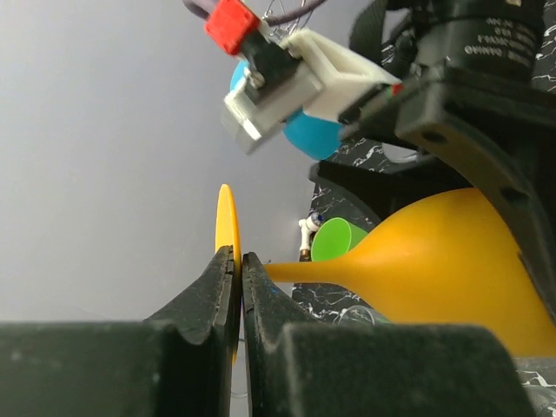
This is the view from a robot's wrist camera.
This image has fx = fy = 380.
more distant: the surface at (1,99) or the surface at (494,138):
The surface at (1,99)
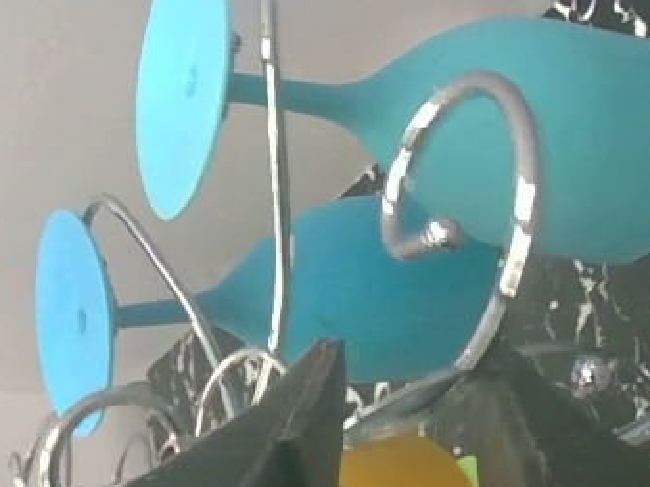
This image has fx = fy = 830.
more distant: the surface at (313,357) or the surface at (261,286):
The surface at (261,286)
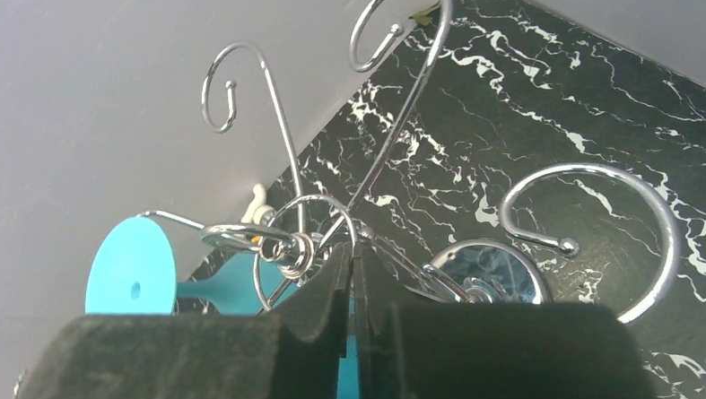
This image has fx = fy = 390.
more distant: the surface at (394,106) or the surface at (512,320):
The surface at (394,106)
